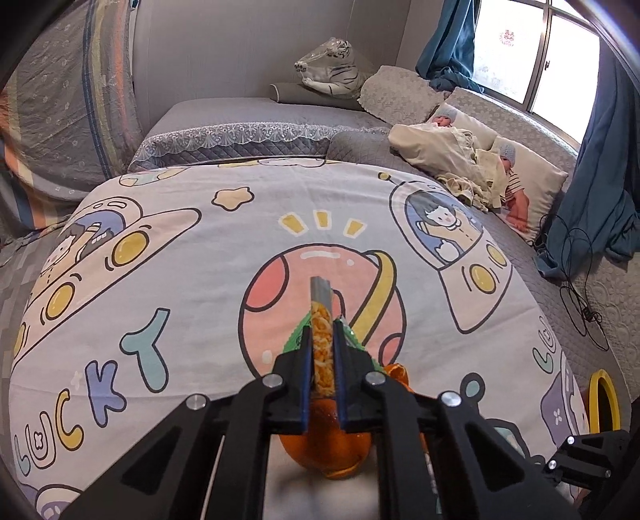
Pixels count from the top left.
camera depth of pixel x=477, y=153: 31.8 inches
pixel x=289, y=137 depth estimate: 40.7 inches
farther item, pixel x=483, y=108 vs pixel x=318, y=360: pixel x=483, y=108
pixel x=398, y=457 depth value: 1.7 inches
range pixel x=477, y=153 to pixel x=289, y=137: 33.8 inches
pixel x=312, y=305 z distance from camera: 4.6 inches
